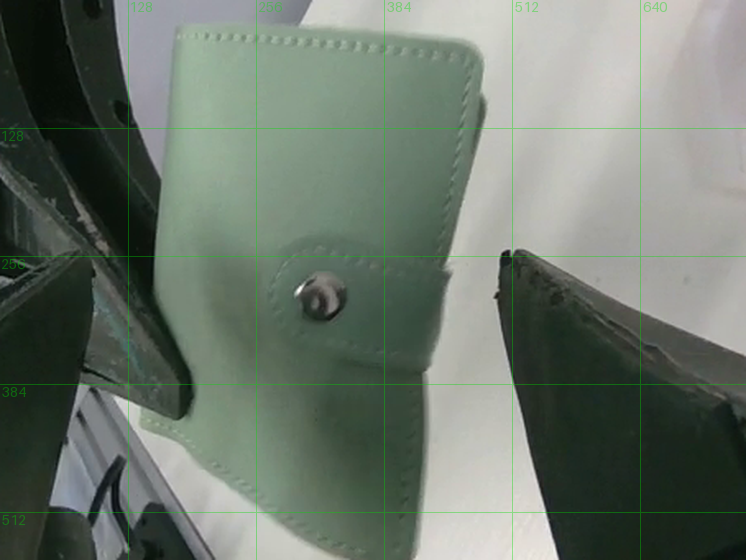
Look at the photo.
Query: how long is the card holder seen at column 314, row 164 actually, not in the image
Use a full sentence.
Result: At full length, the card holder seen at column 314, row 164 measures close to 105mm.
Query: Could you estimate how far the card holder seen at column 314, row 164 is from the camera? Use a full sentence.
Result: The estimated depth of the card holder seen at column 314, row 164 from the camera is 142mm.
